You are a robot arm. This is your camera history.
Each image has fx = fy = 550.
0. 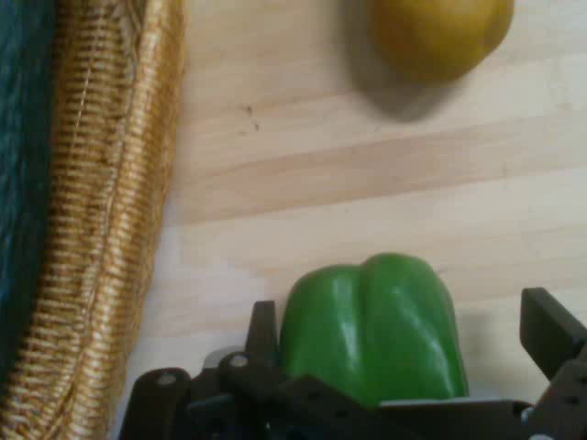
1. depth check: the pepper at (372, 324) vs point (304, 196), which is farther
point (304, 196)
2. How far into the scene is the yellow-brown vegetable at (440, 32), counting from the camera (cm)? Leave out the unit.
19.5
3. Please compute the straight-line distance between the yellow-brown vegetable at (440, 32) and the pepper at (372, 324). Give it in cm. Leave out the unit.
10.4
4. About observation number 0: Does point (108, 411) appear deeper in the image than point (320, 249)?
no
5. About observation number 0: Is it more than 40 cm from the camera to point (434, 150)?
no
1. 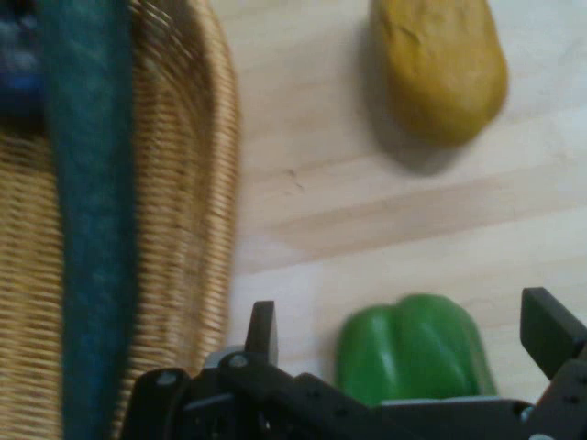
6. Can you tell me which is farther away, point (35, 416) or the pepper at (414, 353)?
point (35, 416)
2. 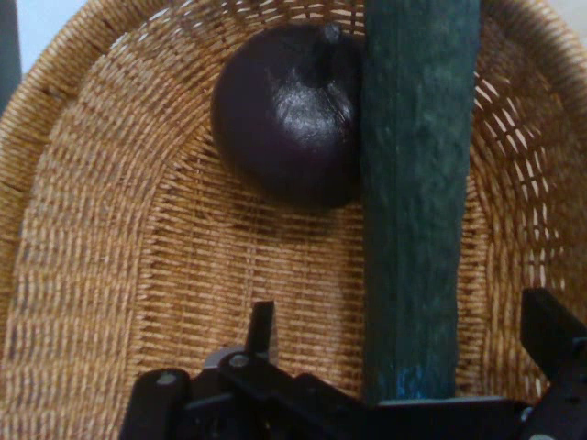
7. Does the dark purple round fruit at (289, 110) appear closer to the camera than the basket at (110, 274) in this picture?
yes
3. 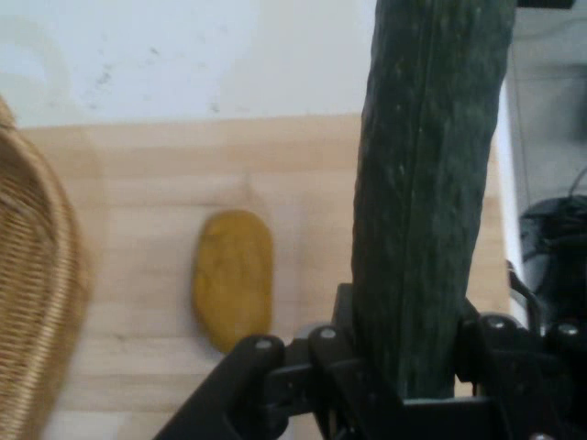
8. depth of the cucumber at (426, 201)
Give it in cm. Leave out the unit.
13.0
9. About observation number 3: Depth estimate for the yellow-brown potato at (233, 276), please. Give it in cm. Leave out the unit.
33.8
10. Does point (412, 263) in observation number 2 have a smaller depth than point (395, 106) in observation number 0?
yes
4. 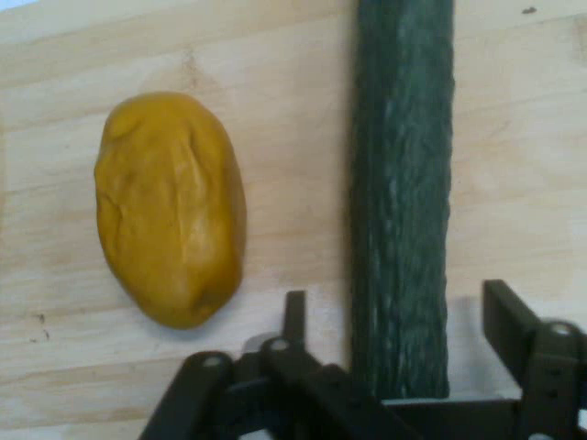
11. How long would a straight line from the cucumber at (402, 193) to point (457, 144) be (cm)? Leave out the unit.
5.5
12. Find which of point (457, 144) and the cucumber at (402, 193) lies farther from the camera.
point (457, 144)
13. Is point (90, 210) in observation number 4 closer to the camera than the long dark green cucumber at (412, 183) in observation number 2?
no
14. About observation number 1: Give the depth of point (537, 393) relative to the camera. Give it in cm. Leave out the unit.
26.6
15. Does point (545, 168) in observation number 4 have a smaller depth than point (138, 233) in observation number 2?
yes
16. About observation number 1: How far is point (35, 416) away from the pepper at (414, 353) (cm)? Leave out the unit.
20.8
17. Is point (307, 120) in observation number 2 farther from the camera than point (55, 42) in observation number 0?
no
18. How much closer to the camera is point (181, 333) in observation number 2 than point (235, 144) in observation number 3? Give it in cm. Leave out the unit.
15.3
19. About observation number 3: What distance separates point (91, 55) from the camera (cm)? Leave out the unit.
46.9
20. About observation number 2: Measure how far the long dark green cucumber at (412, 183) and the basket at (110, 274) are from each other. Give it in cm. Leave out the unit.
15.7
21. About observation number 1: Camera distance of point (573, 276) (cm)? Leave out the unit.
26.9
